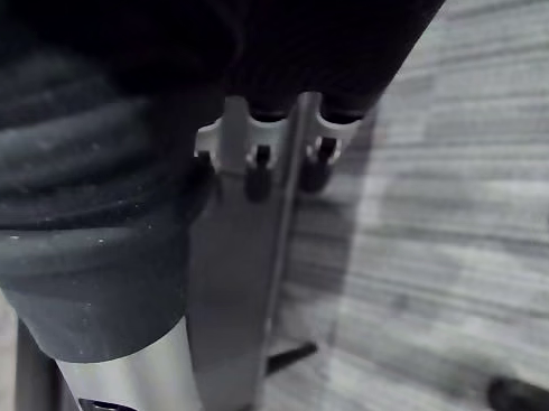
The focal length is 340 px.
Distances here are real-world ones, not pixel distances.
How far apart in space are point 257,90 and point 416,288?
66.0 centimetres

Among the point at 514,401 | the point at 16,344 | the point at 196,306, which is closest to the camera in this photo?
the point at 16,344

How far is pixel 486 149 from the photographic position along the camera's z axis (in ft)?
2.05

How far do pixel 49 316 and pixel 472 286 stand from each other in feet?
2.22

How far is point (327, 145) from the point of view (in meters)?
0.15

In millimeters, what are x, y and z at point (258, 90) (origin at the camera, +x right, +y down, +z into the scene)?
(-4, -28, 86)

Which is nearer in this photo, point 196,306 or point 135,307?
point 135,307

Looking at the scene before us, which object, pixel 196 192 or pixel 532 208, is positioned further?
pixel 532 208

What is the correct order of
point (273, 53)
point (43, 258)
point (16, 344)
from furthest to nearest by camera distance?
point (16, 344)
point (273, 53)
point (43, 258)

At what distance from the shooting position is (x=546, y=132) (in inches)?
22.74

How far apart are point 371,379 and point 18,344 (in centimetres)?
64.2

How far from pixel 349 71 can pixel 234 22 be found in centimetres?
3.5

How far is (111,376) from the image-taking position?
0.06m

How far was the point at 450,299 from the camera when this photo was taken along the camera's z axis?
62.4 centimetres

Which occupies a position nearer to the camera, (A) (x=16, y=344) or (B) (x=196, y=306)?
(A) (x=16, y=344)

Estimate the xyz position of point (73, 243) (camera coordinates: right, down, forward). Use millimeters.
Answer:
(-32, 6, 51)

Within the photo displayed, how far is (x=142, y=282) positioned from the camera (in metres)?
0.06

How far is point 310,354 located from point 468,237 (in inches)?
16.25

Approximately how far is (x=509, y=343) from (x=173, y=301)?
26.24 inches

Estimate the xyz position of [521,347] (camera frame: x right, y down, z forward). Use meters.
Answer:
(0.383, 0.224, 0.556)

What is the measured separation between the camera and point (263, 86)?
8.4 centimetres

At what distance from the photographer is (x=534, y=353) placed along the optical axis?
54.6cm

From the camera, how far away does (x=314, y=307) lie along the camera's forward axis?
2.594ft
